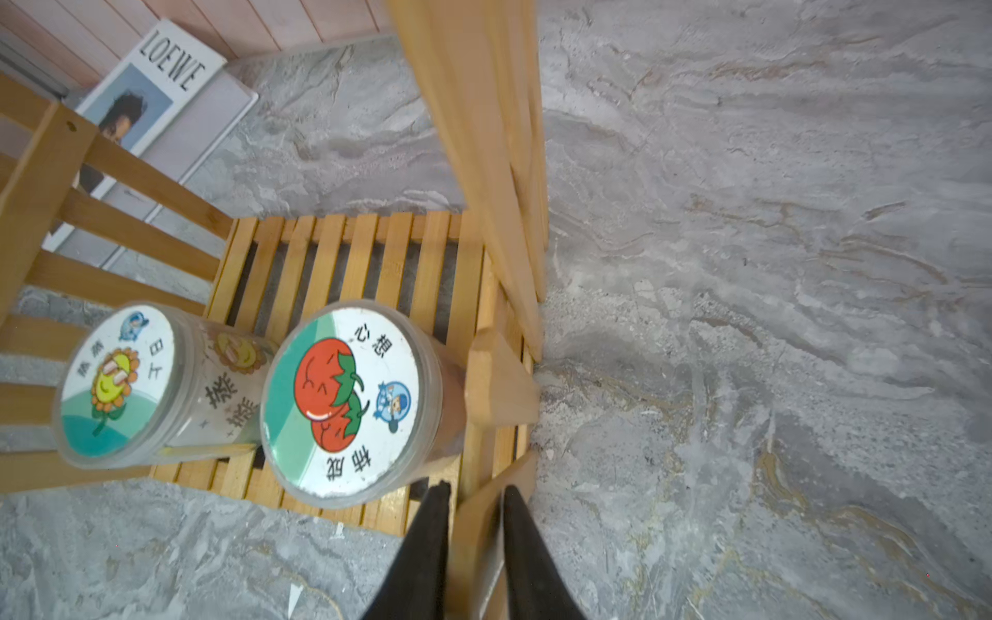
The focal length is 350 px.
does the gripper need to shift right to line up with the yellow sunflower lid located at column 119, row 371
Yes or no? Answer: no
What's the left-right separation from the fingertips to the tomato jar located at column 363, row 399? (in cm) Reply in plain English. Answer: The off-center distance of the tomato jar located at column 363, row 399 from the gripper centerline is 5.0 cm left.
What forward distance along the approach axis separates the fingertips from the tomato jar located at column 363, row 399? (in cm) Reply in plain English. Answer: Depth-wise, along the approach, the tomato jar located at column 363, row 399 lies in front of the fingers by 5.5 cm.
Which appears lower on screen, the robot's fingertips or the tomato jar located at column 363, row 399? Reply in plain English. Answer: The robot's fingertips are lower in the picture.
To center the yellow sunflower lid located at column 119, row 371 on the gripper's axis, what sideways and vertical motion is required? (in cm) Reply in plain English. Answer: In the gripper frame, pointing the fingers straight at the yellow sunflower lid located at column 119, row 371 calls for a shift of 19.0 cm left and 2.3 cm down.
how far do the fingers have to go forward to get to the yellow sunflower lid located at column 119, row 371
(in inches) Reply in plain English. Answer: The fingertips would draw level with the yellow sunflower lid located at column 119, row 371 after a forward move of 3.4 in.
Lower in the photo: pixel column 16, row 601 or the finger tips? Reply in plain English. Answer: In the photo, pixel column 16, row 601 appears lower than the finger tips.
